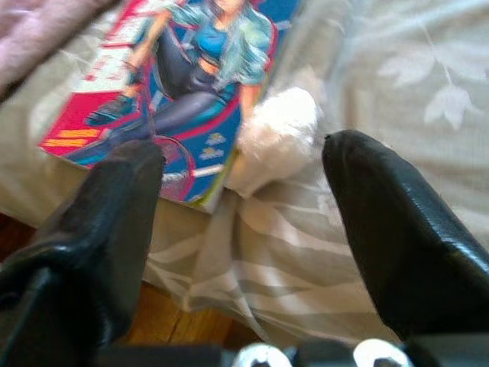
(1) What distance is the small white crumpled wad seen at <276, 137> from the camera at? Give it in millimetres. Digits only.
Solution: 167
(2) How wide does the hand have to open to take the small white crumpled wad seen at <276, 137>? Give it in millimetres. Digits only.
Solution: 46
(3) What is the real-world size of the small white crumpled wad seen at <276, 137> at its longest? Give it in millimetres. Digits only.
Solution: 72
